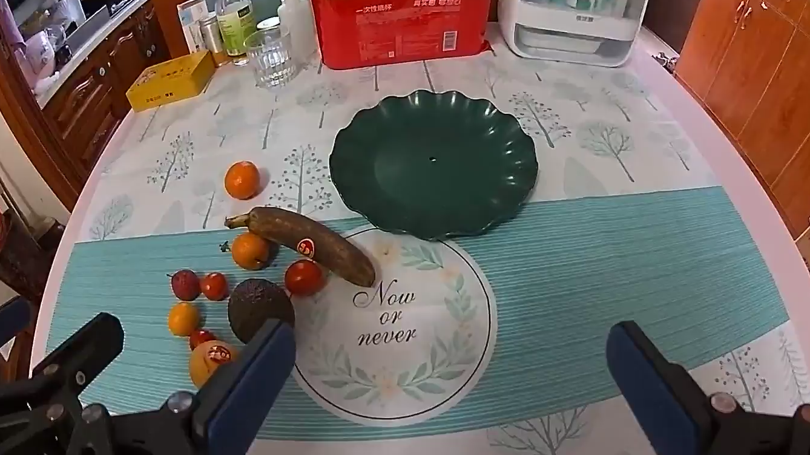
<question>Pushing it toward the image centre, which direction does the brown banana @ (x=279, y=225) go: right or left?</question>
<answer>right</answer>
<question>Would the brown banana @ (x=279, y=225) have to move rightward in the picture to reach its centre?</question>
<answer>yes</answer>
